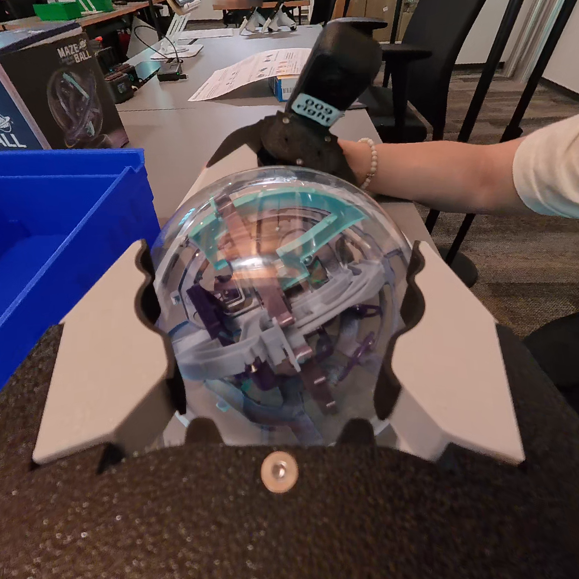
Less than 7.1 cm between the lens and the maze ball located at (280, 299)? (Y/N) N.
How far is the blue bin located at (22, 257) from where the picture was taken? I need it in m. Roughly 0.330 m from the viewpoint.
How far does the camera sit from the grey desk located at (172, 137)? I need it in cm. The grey desk located at (172, 137) sits about 54.4 cm away.
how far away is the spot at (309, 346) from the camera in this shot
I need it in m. The spot at (309, 346) sits about 0.122 m away.
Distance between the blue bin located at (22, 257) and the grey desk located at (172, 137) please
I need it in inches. Just about 13.4 in.
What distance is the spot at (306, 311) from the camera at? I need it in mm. Somewhere near 119 mm.
